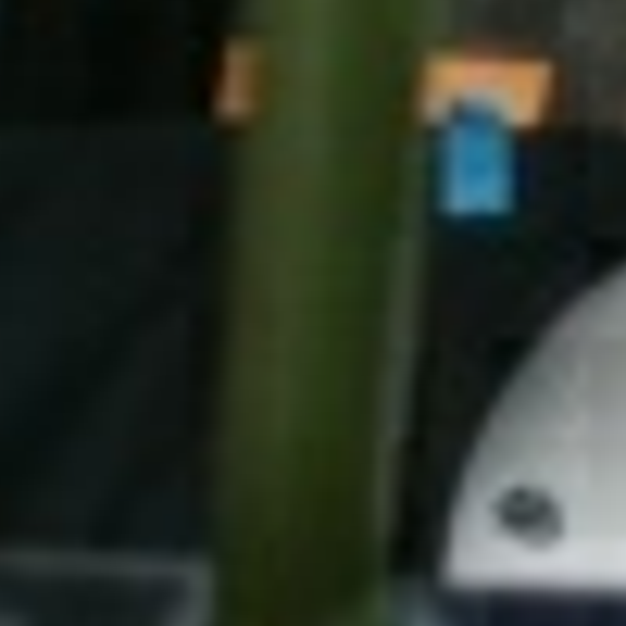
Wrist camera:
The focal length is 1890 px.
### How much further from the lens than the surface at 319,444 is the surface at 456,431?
38.9 inches

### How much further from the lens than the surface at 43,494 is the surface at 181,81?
40.0 inches

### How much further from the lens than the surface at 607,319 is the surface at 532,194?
32.3 inches

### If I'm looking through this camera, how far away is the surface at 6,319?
42.4 inches

